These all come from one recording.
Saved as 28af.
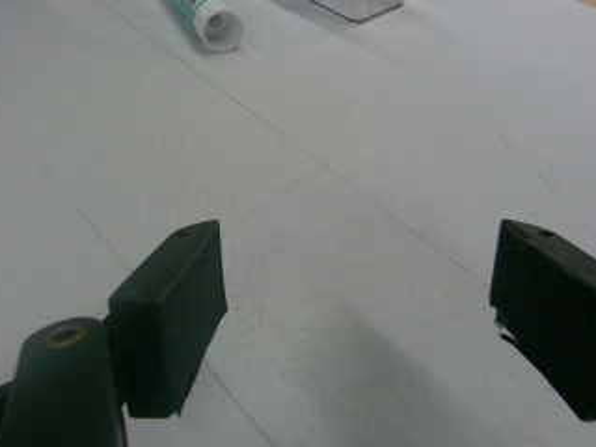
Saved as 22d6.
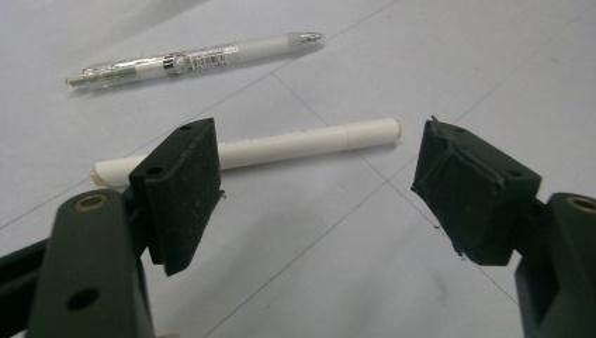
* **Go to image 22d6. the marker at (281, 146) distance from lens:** 151 mm
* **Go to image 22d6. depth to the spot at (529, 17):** 209 mm
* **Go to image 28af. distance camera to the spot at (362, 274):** 153 mm
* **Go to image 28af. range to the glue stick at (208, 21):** 225 mm
